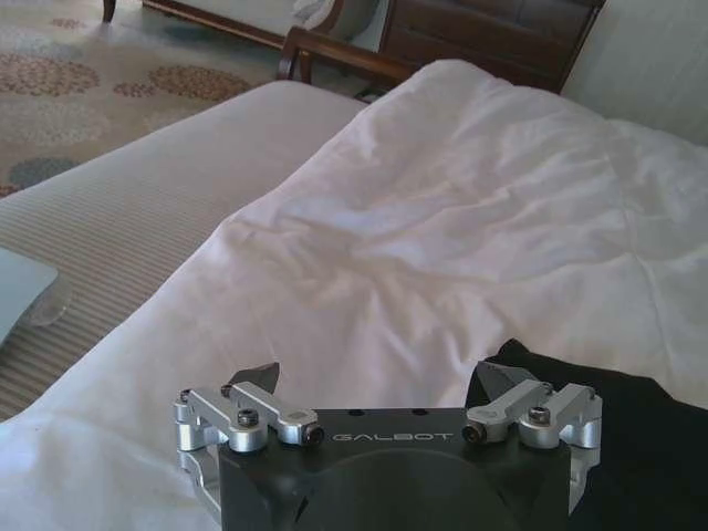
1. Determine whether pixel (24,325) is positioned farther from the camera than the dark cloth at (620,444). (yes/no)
yes
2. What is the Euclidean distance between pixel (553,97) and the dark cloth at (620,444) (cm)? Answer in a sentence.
The direct distance between pixel (553,97) and the dark cloth at (620,444) works out to 111 centimetres.
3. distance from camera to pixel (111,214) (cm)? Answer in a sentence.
Pixel (111,214) appears at a camera distance of 70 centimetres.
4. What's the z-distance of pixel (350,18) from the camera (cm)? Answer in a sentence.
Pixel (350,18) is at a depth of 254 centimetres.
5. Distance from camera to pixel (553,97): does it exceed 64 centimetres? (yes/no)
yes
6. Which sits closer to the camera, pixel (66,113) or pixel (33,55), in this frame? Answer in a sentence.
When pixel (66,113) and pixel (33,55) are compared by distance to the camera, the closer is pixel (66,113).
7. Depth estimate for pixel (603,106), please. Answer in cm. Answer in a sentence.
Seen from the camera, pixel (603,106) lies at a depth of 284 centimetres.
